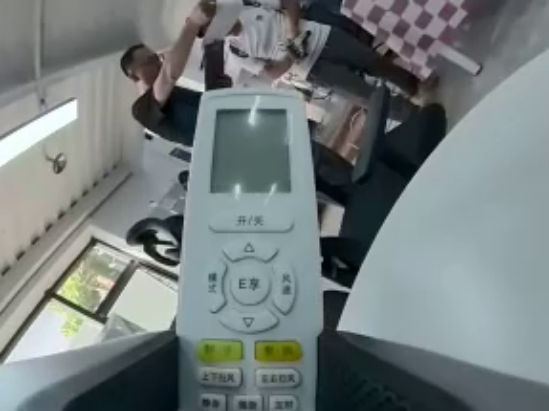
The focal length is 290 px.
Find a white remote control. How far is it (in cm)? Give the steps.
Location: (247, 264)
Endpoints: (181, 277), (320, 280)
Size in the image = √((320 - 181)² + (280 - 277)²) = 139 px
Real size ≈ 4.8 cm
Depth = focal length · real size / size in the image = 290 · 4.8 / 139 = 10.0 cm
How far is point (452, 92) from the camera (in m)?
1.326
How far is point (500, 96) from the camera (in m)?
0.203
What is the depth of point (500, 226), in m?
0.167
